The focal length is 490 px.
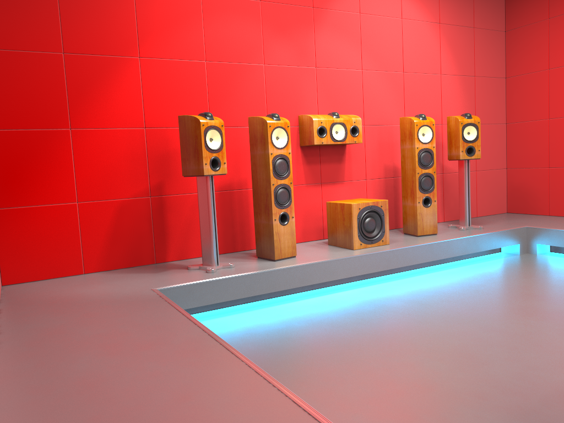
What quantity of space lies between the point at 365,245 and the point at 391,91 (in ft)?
5.47

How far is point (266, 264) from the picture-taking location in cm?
339

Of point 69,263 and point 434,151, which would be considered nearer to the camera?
point 69,263

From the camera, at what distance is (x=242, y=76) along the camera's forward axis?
3882 mm

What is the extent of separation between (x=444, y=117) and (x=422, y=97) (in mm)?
352

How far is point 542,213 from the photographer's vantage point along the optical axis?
517 centimetres

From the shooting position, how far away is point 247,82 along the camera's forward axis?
3907 millimetres

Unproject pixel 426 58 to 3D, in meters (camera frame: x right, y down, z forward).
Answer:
(1.42, -1.51, 4.81)

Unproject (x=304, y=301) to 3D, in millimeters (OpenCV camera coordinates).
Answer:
(156, 611, 3337)

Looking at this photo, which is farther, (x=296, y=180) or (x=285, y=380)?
(x=296, y=180)

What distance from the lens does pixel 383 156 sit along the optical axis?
182 inches

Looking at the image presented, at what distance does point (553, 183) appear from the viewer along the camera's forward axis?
5035 mm

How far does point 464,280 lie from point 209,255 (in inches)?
75.2

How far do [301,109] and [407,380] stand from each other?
8.70 ft

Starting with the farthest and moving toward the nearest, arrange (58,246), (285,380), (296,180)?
(296,180) → (58,246) → (285,380)

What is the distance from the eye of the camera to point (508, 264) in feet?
13.4

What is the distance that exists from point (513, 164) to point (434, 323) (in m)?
3.37

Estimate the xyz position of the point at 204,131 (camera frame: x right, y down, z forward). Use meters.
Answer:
(-0.50, -0.52, 3.16)

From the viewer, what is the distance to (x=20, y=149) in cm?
316

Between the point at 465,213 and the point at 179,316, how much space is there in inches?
124

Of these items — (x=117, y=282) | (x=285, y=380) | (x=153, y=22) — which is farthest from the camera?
(x=153, y=22)

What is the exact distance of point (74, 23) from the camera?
328 centimetres

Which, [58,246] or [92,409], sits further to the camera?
[58,246]
